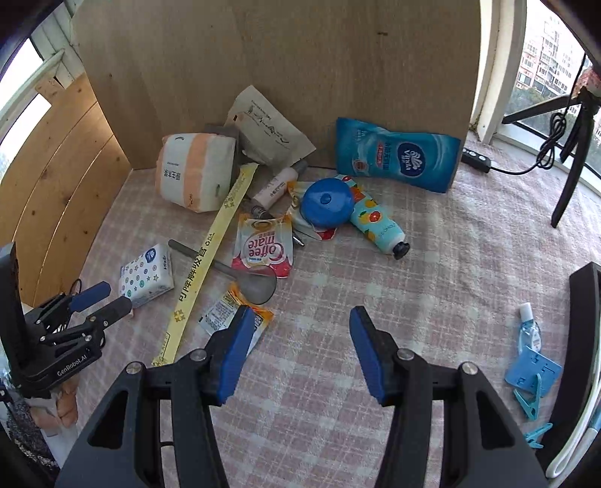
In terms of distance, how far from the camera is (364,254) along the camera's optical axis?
0.20 metres

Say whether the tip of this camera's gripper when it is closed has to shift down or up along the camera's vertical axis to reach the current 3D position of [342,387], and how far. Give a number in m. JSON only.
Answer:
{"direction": "down", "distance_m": 0.073}

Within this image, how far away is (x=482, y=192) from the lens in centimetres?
19.9

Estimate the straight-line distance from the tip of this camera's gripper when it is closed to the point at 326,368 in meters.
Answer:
0.07

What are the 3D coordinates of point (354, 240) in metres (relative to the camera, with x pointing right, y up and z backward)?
(0.049, 0.009, -0.209)

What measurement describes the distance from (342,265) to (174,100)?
0.29 metres

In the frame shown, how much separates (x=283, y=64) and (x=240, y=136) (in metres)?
0.09

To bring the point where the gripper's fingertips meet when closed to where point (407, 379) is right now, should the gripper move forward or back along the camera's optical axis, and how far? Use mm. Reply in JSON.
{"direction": "back", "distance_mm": 67}

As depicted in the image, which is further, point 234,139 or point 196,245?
point 196,245

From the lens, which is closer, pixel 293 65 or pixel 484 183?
pixel 293 65

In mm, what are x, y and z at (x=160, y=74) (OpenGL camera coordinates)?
(-178, 221, -185)

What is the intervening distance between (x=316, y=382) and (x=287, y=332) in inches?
1.98

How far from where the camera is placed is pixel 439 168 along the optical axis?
18.8 centimetres

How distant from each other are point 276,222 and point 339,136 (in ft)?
0.35

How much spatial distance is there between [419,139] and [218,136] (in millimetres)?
197

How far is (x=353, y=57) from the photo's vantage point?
0.456 ft

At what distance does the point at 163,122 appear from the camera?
0.25 meters

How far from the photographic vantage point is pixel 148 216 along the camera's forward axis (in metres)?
0.29

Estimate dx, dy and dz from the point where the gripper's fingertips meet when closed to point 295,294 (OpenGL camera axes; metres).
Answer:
(-0.006, -0.003, -0.071)

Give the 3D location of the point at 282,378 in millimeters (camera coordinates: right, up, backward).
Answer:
(-16, -107, -172)

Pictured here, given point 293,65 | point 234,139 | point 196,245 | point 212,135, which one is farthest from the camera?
point 196,245

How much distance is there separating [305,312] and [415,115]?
201mm

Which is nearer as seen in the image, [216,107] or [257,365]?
[257,365]

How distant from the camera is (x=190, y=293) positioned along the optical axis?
0.21 metres

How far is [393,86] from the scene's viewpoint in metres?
0.15

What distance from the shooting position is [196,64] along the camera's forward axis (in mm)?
172

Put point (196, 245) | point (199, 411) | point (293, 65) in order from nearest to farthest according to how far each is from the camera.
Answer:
point (199, 411) < point (293, 65) < point (196, 245)
